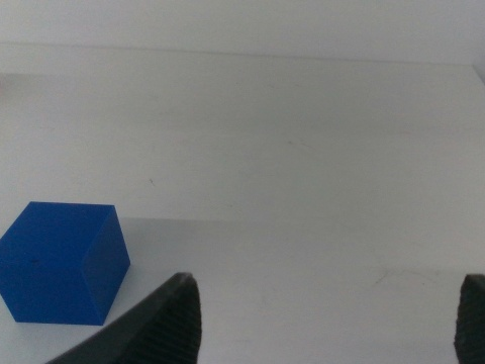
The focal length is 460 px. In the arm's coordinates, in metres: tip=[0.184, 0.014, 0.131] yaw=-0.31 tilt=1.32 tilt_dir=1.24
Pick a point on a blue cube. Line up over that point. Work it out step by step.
Blue cube: pixel (57, 262)
Where the gripper would land: below the picture
Gap right in the picture: about -0.133 m
Gap up in the picture: about 0.093 m
Picture right, in the arm's axes = (cos(yaw), sin(yaw)) = (cos(-0.31), sin(-0.31)) = (0.952, -0.305)
Picture up, in the arm's axes = (-sin(yaw), cos(yaw)) = (0.305, 0.952)
Move = gap right * picture right + gap up * picture up = -0.133 * (0.952, -0.305) + 0.093 * (0.305, 0.952) = (-0.098, 0.129) m
New position = tip + move = (0.184, 0.014) + (-0.098, 0.129) = (0.086, 0.143) m
Distance to move = sqrt((-0.098)^2 + 0.129^2) = 0.162 m
Lined up already (within 0.02 m)? 0.162 >= 0.02, so no
